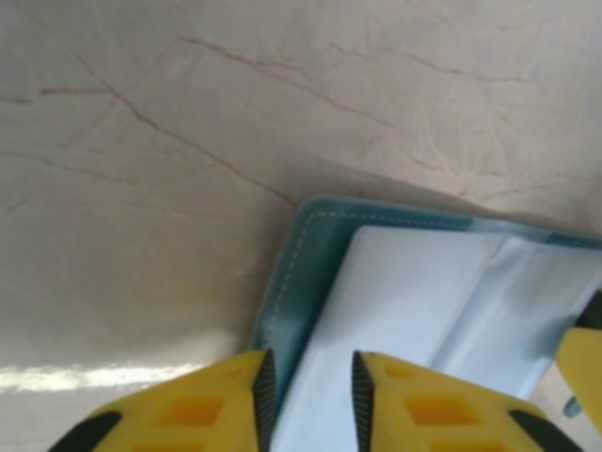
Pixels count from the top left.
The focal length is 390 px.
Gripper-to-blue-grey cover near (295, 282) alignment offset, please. 0.004 m left / 0.019 m up
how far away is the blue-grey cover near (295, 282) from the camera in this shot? 0.092 m
